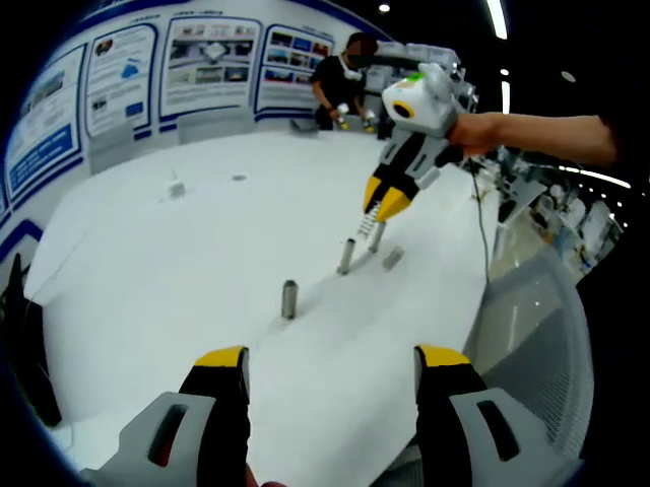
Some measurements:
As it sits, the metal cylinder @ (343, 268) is 2 inches tall.
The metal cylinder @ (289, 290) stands 2 inches high.
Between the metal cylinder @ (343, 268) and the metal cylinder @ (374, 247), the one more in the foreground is the metal cylinder @ (343, 268).
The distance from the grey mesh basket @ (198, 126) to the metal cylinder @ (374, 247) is 40 inches.
